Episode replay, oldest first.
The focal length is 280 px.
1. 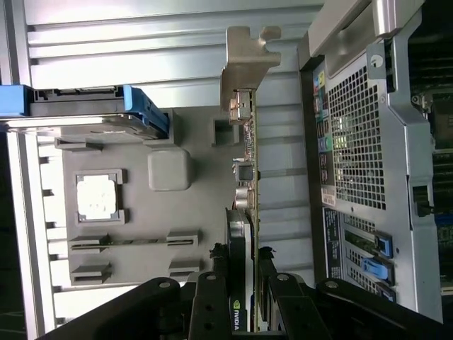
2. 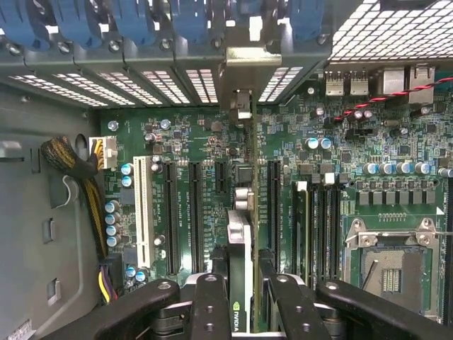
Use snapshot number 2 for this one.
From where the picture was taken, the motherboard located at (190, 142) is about 0.22 m away.
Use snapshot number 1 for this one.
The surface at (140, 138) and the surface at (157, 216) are 0.10 m apart.
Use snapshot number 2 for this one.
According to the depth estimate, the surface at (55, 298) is 0.17 m from the camera.
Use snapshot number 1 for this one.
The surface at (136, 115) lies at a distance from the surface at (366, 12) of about 0.18 m.
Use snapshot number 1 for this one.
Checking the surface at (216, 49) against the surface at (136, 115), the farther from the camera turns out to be the surface at (216, 49).
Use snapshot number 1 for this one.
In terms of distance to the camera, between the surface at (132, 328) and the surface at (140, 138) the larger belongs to the surface at (140, 138).
